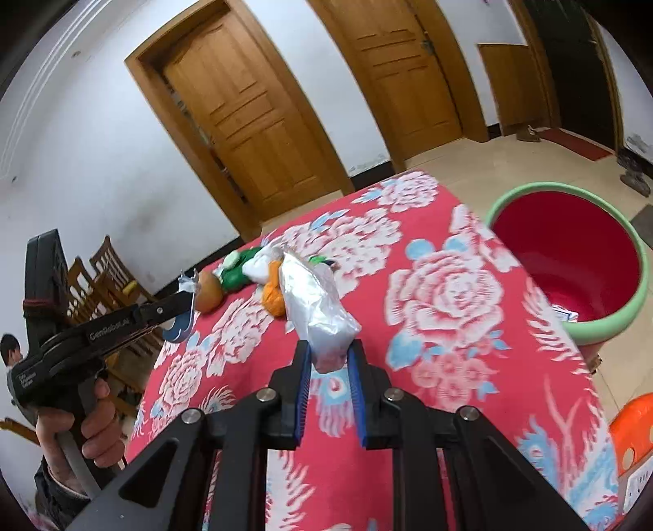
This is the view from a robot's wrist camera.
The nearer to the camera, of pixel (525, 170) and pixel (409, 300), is pixel (409, 300).
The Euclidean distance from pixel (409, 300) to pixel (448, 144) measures 227.1cm.
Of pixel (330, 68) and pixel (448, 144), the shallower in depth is pixel (330, 68).
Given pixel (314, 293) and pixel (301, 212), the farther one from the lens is pixel (301, 212).
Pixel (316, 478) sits 14.5cm from the camera.
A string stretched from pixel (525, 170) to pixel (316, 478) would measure 183.8cm.
